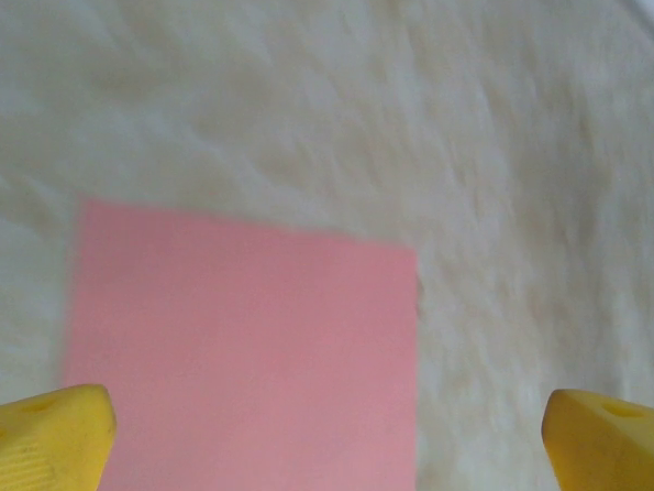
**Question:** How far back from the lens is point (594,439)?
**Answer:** 7.8 cm.

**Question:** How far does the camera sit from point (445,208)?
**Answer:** 30.8 cm.

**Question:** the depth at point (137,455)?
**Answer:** 17.7 cm.

